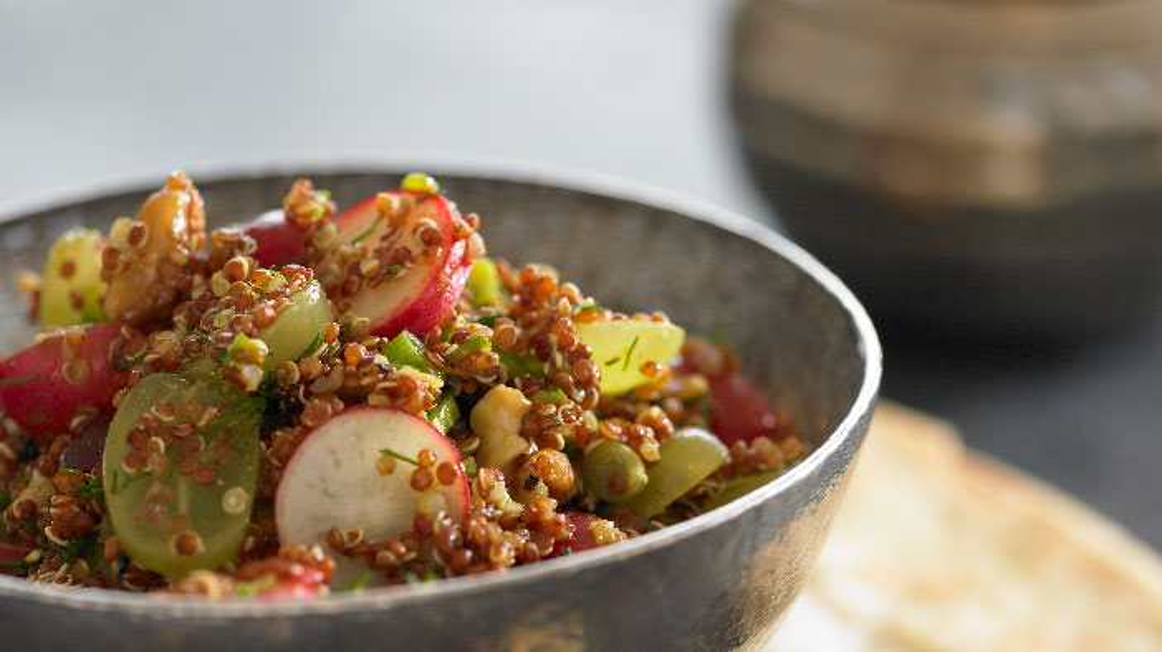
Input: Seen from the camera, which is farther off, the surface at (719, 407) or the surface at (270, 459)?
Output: the surface at (719, 407)
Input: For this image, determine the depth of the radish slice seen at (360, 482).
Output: 22.2cm
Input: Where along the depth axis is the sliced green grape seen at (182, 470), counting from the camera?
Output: 22.4cm
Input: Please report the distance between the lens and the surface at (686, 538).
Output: 20.9cm
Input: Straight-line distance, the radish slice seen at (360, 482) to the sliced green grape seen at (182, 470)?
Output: 2.1cm
